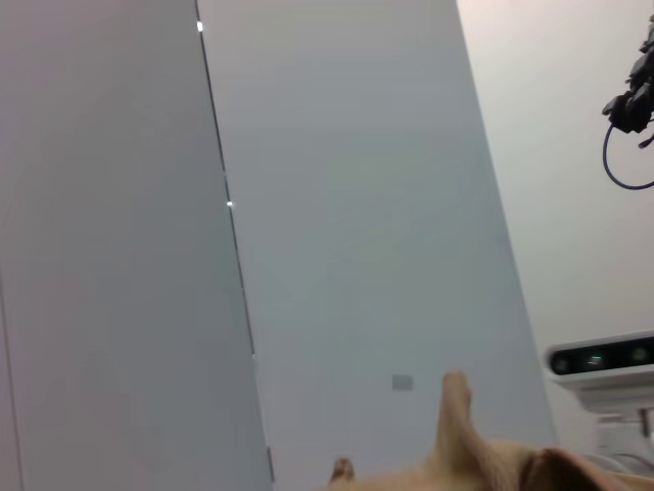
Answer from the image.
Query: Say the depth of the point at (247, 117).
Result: 927 millimeters
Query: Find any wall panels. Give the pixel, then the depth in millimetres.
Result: (338, 205), 917 millimeters
